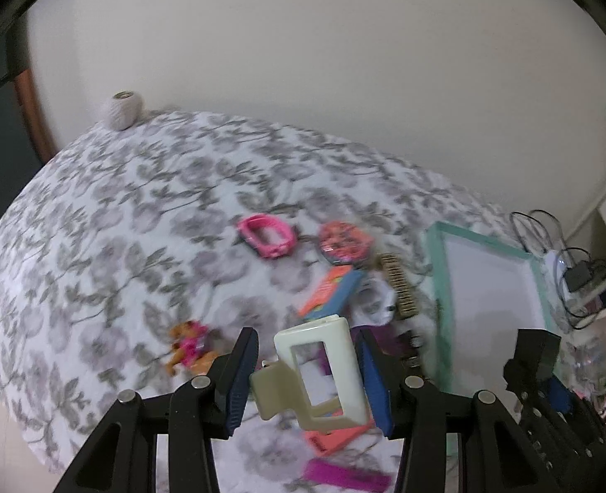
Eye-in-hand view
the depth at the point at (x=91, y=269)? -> 9.6 inches
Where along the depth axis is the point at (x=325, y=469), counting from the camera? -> 6.1 inches
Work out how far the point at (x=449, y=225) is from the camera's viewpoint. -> 12.4 inches
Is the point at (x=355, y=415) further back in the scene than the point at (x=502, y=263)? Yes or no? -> no
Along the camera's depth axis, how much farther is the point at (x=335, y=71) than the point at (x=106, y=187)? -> 2.7 inches
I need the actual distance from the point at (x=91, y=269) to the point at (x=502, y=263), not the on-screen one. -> 23.8 inches
